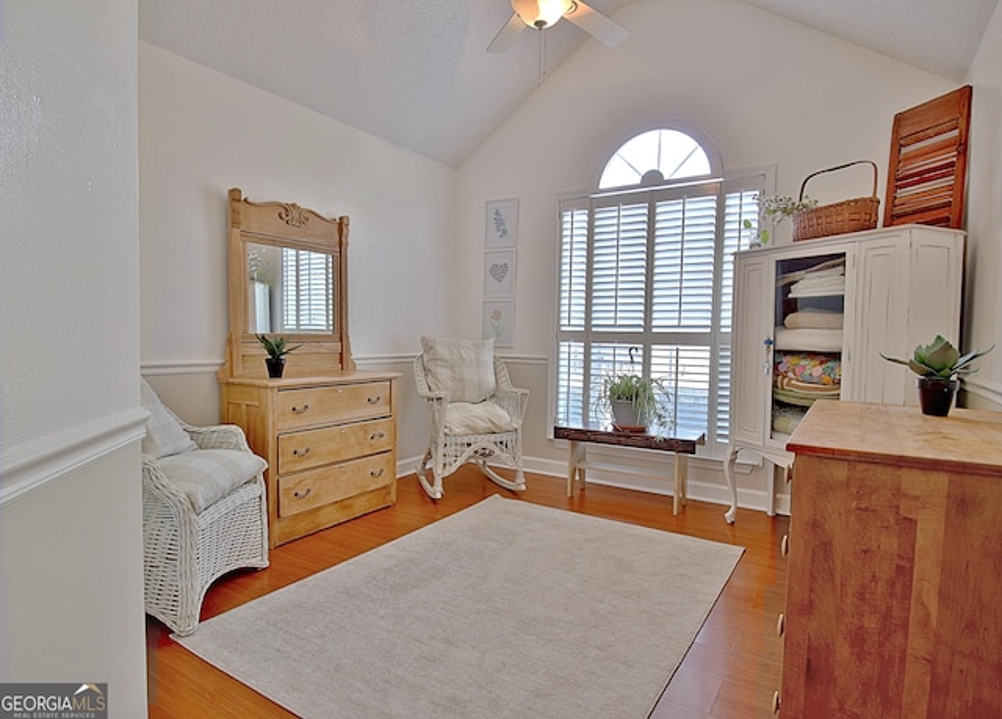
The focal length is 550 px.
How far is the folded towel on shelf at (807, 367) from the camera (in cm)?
290.8
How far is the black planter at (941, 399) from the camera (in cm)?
151.6
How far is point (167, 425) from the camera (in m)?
2.45
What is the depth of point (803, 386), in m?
2.91
